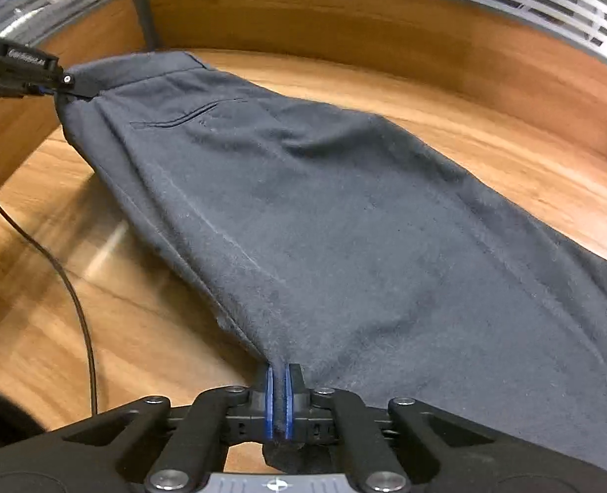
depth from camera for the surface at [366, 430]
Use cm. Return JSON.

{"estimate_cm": 7.2}

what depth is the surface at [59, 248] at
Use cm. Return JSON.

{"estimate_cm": 30.8}

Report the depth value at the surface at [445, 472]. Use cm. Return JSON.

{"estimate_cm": 5.3}

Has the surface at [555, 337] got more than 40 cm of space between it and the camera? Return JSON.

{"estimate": false}

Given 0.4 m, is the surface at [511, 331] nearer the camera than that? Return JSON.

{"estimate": true}

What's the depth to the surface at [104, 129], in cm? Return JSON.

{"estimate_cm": 27.8}

